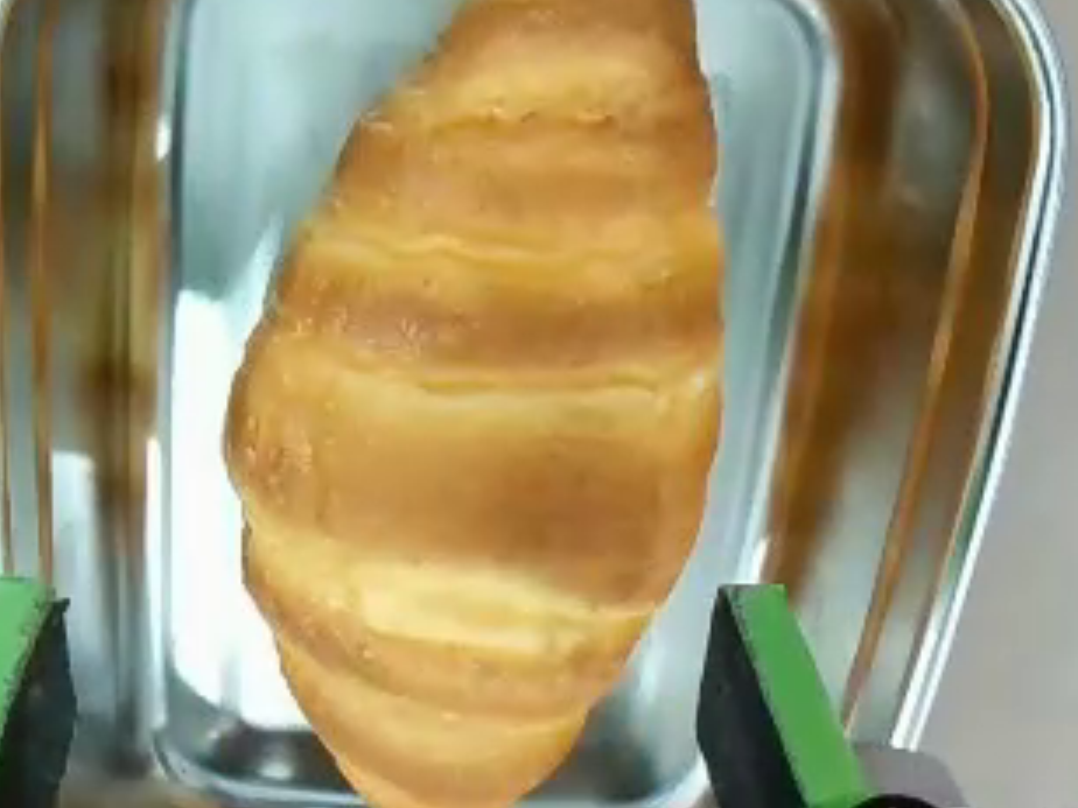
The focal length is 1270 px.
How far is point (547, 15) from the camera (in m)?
0.144
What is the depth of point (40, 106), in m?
0.150
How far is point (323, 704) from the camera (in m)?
0.177
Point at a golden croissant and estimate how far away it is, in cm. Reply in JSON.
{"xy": [484, 362], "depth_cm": 14.9}
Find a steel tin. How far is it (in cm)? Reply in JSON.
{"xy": [64, 82], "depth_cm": 15.6}
